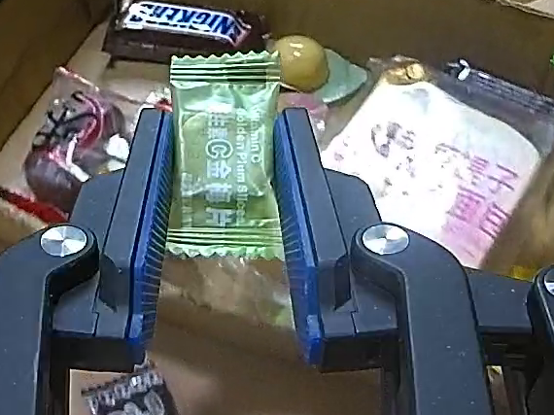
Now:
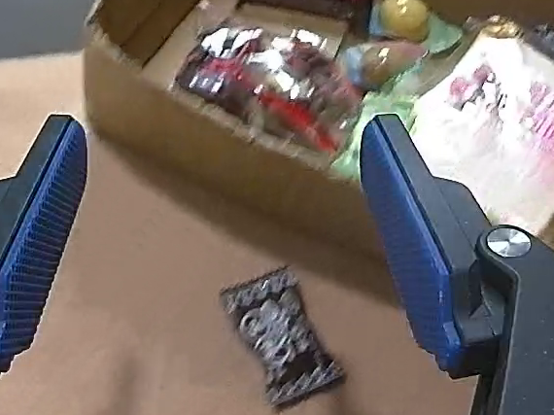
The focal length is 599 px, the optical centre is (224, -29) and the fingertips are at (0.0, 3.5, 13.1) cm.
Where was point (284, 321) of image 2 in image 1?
out of view
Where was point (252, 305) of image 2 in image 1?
[115, 406]
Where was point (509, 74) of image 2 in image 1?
[419, 122]
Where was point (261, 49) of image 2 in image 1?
[123, 120]
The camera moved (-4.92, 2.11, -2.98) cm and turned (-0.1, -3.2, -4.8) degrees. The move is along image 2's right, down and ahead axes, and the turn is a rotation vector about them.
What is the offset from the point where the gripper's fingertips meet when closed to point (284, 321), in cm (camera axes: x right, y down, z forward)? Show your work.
Same point in image 1: out of view, so can't triangulate
Depth ≈ 18.4 cm
Right of the camera ≈ 2.1 cm
Down from the camera ≈ 12.3 cm
Offset = (right, down, depth) − fingertips = (2.1, 12.3, 18.4) − (0.0, 3.5, 13.1) = (2.1, 8.8, 5.3) cm
Would closing now pinch that exact spot? no
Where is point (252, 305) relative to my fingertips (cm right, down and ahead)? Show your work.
Same point in image 1: (115, 406)
Lens distortion: too large to triangulate
Depth ≈ 19.0 cm
Right of the camera ≈ 1.0 cm
Down from the camera ≈ 11.9 cm
Offset = (right, down, depth) − fingertips = (1.0, 11.9, 19.0) − (0.0, 3.5, 13.1) = (1.0, 8.4, 5.9) cm
Would closing now pinch that exact spot? no
